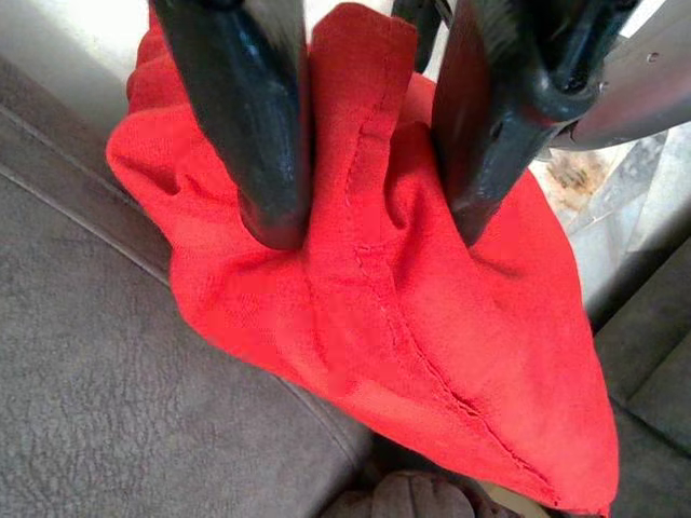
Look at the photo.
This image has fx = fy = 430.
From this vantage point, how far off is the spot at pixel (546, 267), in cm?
About 12.8 centimetres

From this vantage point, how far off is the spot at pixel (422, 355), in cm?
About 8.1 centimetres

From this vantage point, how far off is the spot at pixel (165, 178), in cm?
About 12.2 centimetres

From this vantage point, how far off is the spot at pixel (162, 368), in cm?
About 18.0 centimetres

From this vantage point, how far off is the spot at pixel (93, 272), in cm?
About 17.0 centimetres

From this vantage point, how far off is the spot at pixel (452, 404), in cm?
About 9.3 centimetres

